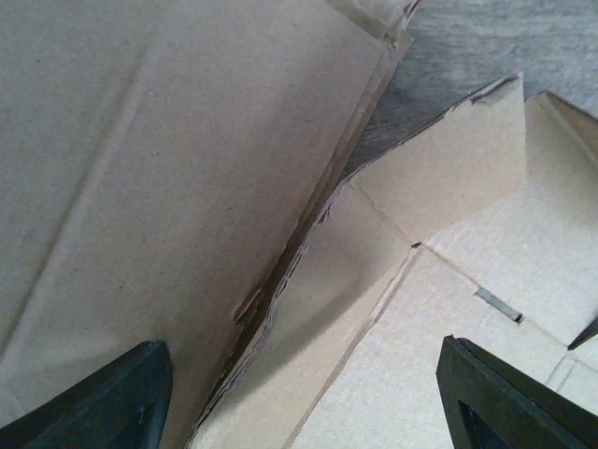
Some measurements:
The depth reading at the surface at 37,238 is 7.9 cm.
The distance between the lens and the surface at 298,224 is 9.9 cm.
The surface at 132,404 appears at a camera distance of 7.3 cm.
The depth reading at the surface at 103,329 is 8.6 cm.
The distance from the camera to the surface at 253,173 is 9.1 cm.
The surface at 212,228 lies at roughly 9.0 cm from the camera.
